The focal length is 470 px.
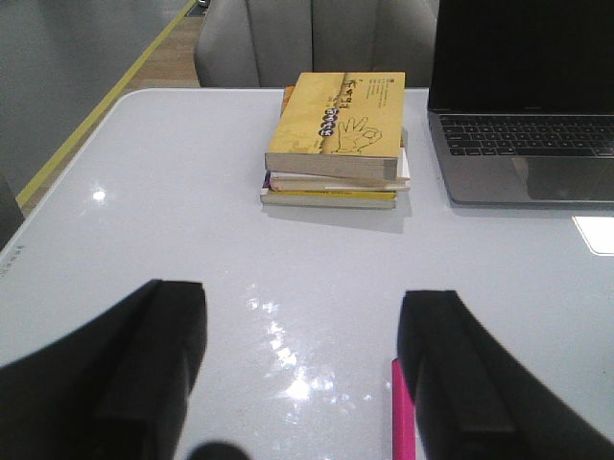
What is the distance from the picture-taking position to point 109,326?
0.282ft

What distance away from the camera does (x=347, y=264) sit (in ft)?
1.531

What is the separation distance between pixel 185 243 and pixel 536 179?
1.320ft

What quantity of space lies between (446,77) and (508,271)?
0.316 meters

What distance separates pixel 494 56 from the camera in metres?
0.637

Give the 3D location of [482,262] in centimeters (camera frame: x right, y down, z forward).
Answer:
(17.1, 5.2, 46.4)

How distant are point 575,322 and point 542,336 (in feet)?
0.117

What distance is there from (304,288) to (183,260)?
0.129 meters

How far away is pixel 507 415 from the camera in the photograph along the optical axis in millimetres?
72

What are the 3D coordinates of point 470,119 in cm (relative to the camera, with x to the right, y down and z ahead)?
(22.7, -12.5, 65.8)

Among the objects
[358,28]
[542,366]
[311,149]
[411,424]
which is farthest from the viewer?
[358,28]

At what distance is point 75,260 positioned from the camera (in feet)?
1.575

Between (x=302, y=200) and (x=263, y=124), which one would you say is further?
(x=263, y=124)

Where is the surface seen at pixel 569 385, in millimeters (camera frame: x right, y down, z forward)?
(200, 135, 362)

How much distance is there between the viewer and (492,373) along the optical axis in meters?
0.082

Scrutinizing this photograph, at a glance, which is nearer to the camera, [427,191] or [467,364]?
[467,364]

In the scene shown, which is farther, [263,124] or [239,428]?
[263,124]

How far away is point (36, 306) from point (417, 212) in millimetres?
391

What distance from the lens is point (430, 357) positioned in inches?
3.42

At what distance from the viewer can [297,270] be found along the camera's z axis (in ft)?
1.511

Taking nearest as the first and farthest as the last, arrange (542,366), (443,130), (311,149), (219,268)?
(542,366) → (219,268) → (311,149) → (443,130)

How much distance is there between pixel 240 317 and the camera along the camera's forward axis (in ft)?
1.376

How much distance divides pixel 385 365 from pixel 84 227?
0.352 meters
